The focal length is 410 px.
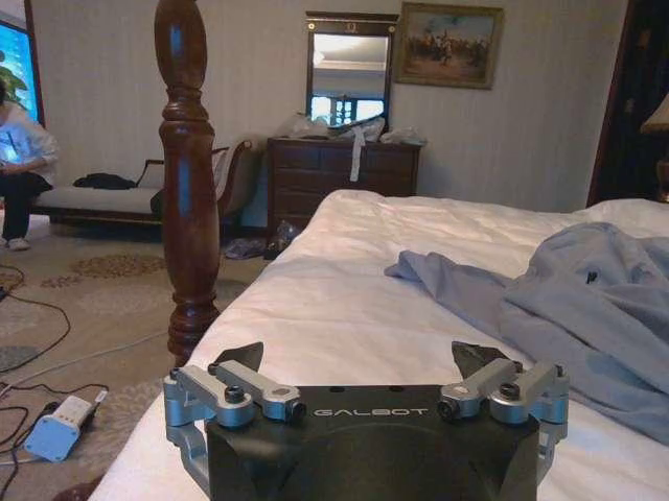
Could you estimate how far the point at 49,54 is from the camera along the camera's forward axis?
3550mm

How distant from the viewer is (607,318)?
1.127ft

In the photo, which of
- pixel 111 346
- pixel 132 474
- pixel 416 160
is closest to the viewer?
pixel 132 474

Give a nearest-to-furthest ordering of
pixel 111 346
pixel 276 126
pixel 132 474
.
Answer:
pixel 132 474 < pixel 111 346 < pixel 276 126

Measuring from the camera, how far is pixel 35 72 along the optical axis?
357.4 cm

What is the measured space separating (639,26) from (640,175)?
3.774ft

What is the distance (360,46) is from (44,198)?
2.733 meters

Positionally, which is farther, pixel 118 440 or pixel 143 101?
pixel 143 101

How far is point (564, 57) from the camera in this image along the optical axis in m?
3.355

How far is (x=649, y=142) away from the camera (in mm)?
3055

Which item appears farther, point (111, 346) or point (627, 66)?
point (627, 66)

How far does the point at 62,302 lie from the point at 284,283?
2000 mm

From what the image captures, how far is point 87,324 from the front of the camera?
5.989 ft

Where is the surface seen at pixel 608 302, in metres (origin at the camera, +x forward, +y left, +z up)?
(0.358, -0.238, -0.041)

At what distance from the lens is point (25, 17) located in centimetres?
348.6

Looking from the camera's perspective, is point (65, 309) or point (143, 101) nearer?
point (65, 309)

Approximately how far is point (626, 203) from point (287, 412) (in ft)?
6.079

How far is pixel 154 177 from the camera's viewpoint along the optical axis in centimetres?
365.0

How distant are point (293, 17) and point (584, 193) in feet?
9.557

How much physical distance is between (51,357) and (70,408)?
1.779ft

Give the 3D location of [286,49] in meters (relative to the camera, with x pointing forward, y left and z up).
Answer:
(3.432, 0.415, 1.729)

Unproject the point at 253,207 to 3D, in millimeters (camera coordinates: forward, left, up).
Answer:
(3719, 748, 440)

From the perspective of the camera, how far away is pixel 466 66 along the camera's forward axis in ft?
11.142
